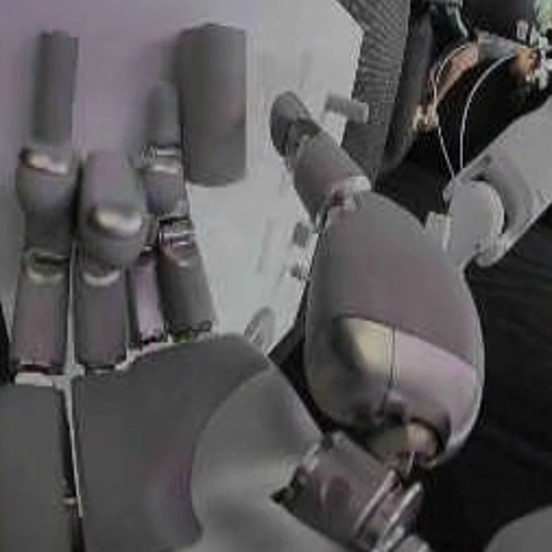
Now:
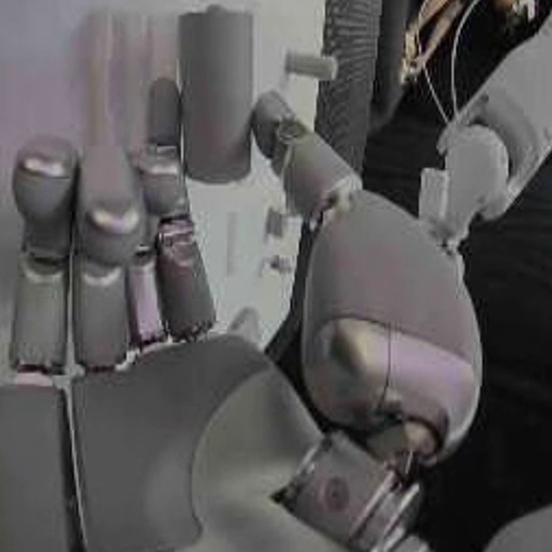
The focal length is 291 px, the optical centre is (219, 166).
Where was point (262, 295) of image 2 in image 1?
[276, 300]
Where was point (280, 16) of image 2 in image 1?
[322, 58]
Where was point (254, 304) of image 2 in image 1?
[269, 305]
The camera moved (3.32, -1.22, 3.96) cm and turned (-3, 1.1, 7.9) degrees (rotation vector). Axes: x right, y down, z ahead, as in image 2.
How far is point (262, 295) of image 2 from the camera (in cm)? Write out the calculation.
In image 1: (276, 300)
Lens distortion: too large to triangulate
Depth ≈ 32.4 cm
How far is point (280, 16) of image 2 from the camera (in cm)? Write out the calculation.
In image 1: (322, 58)
Lens distortion: too large to triangulate
Depth ≈ 23.0 cm
